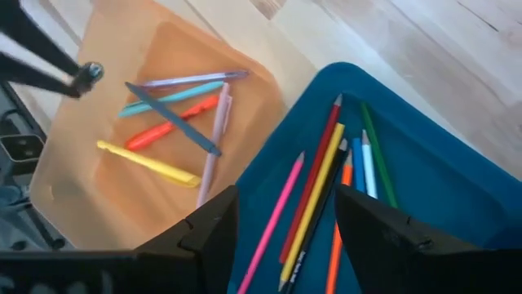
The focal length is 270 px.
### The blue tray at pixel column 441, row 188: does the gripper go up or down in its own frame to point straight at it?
down

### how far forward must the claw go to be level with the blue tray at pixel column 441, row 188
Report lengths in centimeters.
9.6

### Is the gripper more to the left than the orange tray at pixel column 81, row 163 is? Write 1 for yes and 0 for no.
0

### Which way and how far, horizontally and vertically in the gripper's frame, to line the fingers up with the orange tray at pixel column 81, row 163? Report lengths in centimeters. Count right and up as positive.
(-24.1, -8.1)

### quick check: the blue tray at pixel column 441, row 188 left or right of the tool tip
right

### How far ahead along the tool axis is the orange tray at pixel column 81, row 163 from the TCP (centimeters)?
21.3

